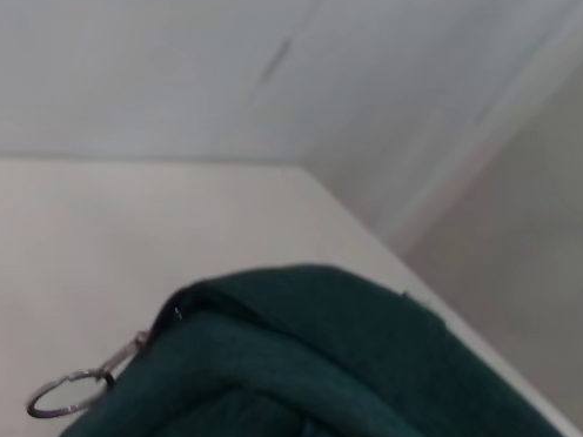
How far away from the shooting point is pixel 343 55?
0.762 metres

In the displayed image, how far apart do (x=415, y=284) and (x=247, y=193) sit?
0.805 ft

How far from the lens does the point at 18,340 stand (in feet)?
1.302

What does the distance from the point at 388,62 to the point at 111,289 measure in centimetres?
49.7

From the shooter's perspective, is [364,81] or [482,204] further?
[482,204]

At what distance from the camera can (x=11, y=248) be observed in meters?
0.453

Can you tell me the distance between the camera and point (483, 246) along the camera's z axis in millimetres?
1730

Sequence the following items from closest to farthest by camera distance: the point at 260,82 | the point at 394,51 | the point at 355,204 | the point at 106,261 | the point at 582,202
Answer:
the point at 106,261
the point at 260,82
the point at 394,51
the point at 355,204
the point at 582,202

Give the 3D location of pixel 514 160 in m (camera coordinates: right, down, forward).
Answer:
(0.521, -0.136, 1.692)

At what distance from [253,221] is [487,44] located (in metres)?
0.533

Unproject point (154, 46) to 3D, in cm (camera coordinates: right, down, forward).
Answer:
(-10.2, -12.9, 54.0)

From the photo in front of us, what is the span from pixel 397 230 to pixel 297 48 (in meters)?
0.920

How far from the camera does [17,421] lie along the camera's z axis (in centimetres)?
35.5

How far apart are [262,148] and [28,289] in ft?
1.309

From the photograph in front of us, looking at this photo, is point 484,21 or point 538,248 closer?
point 484,21

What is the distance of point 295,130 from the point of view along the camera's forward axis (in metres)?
0.818

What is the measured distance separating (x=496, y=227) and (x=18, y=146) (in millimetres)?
1379

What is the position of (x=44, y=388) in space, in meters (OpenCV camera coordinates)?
(-0.128, 0.088, 0.371)

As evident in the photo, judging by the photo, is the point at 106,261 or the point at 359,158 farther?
the point at 359,158

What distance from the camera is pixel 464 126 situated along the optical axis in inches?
51.13

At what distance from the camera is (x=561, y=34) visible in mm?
1293

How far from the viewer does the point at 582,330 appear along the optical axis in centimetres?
161.5

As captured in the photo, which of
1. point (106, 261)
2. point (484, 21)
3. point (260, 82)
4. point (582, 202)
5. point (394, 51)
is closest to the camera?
point (106, 261)
